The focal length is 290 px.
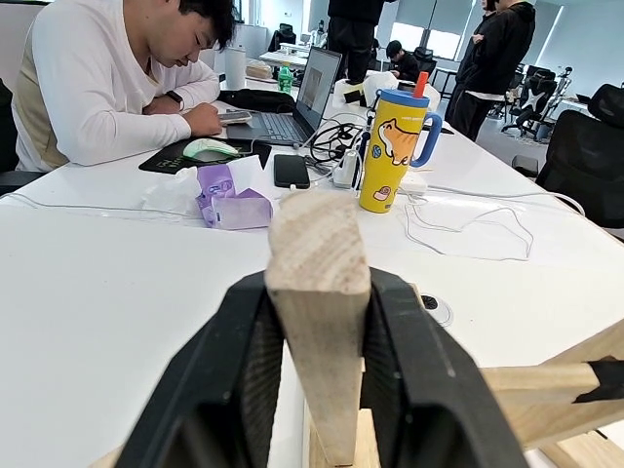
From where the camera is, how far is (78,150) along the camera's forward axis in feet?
1.849

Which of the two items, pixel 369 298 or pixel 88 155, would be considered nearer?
pixel 369 298

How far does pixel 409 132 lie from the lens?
0.490 m

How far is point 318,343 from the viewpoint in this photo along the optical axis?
81 mm

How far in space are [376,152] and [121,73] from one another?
2.224ft

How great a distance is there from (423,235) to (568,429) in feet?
1.244

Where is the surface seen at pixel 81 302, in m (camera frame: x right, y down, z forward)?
(-0.241, 0.049, 0.301)

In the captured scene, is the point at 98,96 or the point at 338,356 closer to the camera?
the point at 338,356

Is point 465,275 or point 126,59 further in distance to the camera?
point 126,59

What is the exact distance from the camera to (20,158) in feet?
2.567

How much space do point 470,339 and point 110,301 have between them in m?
0.393

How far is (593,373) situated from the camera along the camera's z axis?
0.388 ft

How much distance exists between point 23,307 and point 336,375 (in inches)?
13.79

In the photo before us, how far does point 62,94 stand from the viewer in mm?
550

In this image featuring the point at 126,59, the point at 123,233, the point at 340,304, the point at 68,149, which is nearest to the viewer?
the point at 340,304

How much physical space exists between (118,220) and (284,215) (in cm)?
43.4

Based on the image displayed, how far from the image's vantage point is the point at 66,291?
30.9 cm

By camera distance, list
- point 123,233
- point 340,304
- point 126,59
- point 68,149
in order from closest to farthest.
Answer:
1. point 340,304
2. point 123,233
3. point 68,149
4. point 126,59

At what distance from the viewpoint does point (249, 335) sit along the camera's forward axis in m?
0.062

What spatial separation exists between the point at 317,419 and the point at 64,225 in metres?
0.445

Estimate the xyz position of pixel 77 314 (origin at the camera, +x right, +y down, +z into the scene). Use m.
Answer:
(-0.236, 0.058, 0.290)

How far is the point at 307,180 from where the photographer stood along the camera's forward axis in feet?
2.018

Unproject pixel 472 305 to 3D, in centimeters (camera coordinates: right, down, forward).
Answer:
(20.0, 6.6, 38.3)
